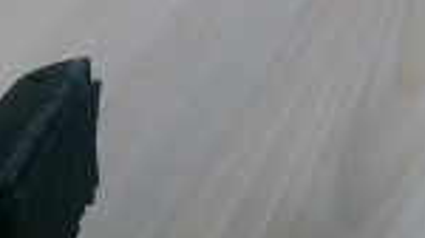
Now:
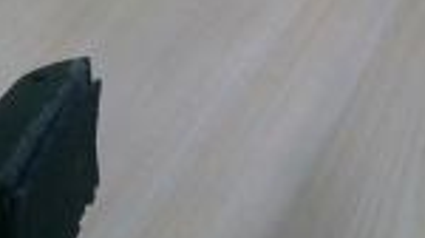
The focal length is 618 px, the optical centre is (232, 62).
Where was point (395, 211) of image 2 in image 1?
[373, 68]
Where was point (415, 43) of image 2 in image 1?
out of view
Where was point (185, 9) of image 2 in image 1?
out of view
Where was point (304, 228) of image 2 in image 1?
[281, 83]
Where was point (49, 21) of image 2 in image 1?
out of view
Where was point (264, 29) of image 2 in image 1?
out of view
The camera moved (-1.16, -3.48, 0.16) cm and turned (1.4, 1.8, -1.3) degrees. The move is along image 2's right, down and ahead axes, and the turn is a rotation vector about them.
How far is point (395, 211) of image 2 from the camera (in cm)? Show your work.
Same point in image 1: (373, 68)
Lens distortion: small
Corrected for the turn = (373, 68) rotated by (-1.4, -1.8, 1.3) degrees = (352, 86)
Parallax in y = 86 - 211 = -125 px
Pixels from centre = 86 - 62 = 24 px
Depth = (focal length * move down - pixels from centre * move ahead) / parallax = (618 * (-3.48) - 24 * 0.16) / (-125) = (-2150.64 - 3.84) / (-125) = -2154.48 / (-125) = 17.2 cm
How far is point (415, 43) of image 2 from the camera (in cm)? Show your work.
Same point in image 1: out of view, so can't triangulate
Depth by eye: about 20.7 cm
